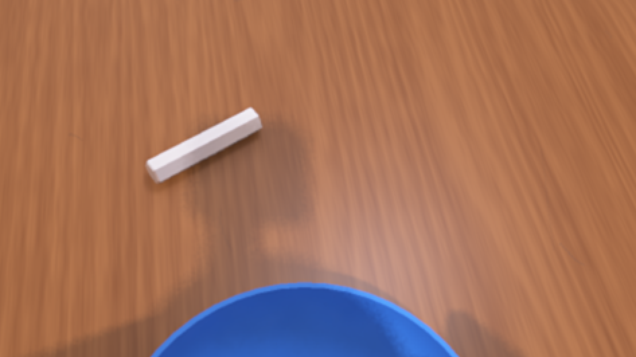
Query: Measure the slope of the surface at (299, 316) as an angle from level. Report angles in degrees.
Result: roughly 57 degrees
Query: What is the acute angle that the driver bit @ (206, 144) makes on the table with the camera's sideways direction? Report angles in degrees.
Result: roughly 38 degrees
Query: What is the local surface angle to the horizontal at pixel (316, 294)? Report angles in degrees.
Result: roughly 83 degrees
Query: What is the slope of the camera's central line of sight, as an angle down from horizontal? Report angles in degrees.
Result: roughly 54 degrees
